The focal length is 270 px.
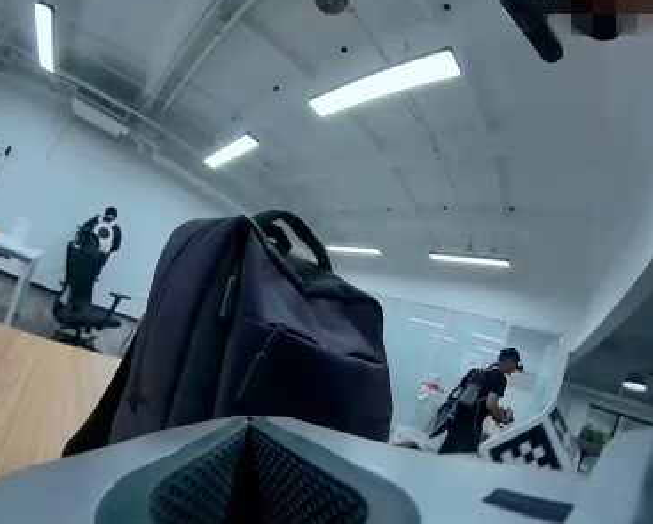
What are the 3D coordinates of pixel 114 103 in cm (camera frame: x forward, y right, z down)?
(271.4, -276.2, -234.4)

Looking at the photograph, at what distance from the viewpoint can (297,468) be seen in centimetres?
7.7

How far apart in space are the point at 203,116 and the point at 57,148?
7.973ft

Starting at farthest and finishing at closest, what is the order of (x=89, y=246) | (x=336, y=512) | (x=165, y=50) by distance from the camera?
(x=165, y=50) → (x=89, y=246) → (x=336, y=512)

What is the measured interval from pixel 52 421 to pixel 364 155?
4331mm

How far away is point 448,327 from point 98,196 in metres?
6.650

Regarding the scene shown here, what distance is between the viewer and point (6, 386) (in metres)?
0.216

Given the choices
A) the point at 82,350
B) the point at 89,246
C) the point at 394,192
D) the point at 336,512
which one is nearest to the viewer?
the point at 336,512

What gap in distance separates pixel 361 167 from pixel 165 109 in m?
3.265

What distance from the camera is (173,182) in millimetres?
4180

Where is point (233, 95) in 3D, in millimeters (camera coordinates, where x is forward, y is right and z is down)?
(3275, -1151, -2347)

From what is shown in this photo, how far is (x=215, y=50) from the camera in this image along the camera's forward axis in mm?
2553

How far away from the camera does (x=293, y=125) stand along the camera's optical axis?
3728 mm

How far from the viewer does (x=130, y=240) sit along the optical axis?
11.894 feet

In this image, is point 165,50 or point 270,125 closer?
point 165,50

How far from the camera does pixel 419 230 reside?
5617 mm

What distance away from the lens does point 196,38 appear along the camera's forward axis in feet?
7.549

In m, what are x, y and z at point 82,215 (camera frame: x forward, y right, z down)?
(3.031, -3.678, -0.830)

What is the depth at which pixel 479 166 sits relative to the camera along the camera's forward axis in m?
3.491

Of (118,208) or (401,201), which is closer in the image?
(118,208)

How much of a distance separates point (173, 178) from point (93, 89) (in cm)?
199.8

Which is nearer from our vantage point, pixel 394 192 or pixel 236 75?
pixel 236 75

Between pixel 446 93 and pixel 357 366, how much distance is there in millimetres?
3301
